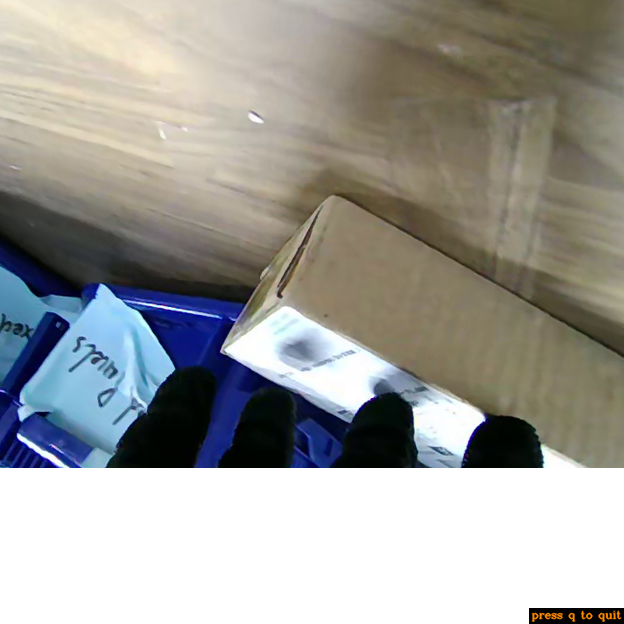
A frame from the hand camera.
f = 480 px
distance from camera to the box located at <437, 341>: 0.14 m
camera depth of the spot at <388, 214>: 0.16 m
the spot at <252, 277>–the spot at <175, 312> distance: 0.06 m
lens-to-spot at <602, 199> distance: 0.13 m
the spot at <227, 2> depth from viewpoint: 0.12 m
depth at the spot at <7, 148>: 0.23 m
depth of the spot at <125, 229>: 0.25 m
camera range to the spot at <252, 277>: 0.24 m
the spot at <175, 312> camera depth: 0.27 m
